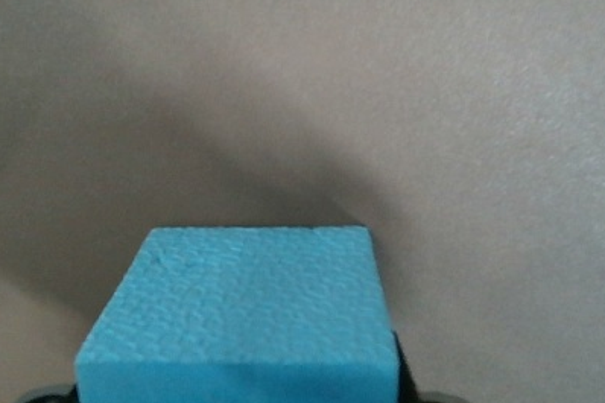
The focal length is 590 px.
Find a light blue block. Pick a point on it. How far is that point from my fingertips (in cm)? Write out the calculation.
Where the fingertips would meet: pixel (255, 375), depth ≈ 16.4 cm
Light blue block: pixel (237, 362), depth ≈ 10.5 cm
Forward = object depth − fingertip depth = 10.5 − 16.4 = -5.9 cm
Right of the fingertips ≈ 0.1 cm
Down from the fingertips ≈ -2.5 cm
Straight-line distance = √(forward² + right² + down²) = √((-5.9)² + 0.1² + (-2.5)²) = 6.4 cm
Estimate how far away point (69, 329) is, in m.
0.172
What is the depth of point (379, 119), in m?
0.149
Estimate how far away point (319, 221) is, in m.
0.158
